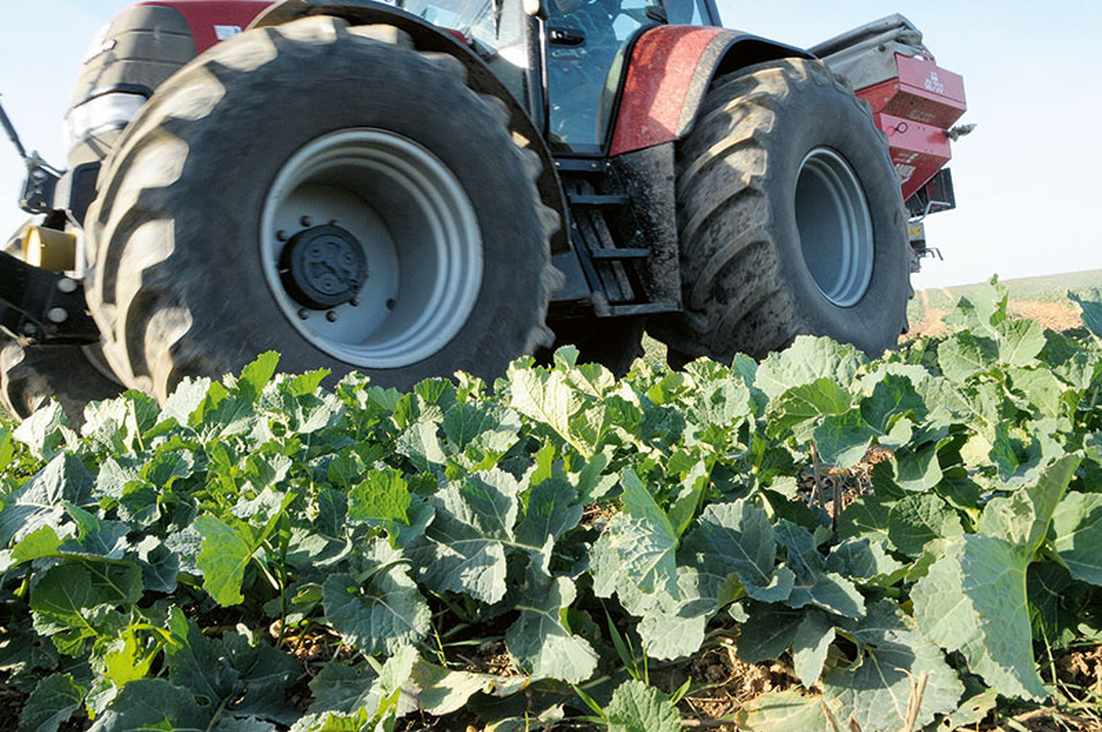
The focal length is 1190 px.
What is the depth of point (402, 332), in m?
4.03
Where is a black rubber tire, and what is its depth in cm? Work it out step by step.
Location: (229, 174)
Opposite edges: (92, 236), (539, 166)
Apparent span = sqrt((539 - 92)**2 + (236 - 166)**2) = 452 px
True span ~ 137.5 cm
Distance from the camera = focal length * true span / apparent span = 1190 * 137.5 / 452 = 362.0 cm
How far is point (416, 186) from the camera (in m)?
4.12
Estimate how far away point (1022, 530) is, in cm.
200.8
